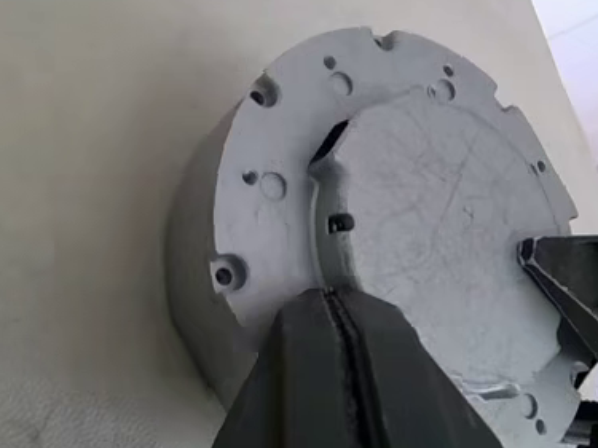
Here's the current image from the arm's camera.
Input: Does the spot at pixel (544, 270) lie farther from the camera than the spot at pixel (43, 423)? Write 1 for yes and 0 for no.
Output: 1
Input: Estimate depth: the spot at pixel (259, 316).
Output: Around 9.8 centimetres.
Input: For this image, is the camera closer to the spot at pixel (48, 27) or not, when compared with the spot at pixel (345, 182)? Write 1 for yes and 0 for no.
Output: 0
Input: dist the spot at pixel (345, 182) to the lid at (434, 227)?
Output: Around 2.2 centimetres.
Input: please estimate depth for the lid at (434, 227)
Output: About 12.2 centimetres.
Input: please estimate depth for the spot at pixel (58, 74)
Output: 13.0 centimetres from the camera.
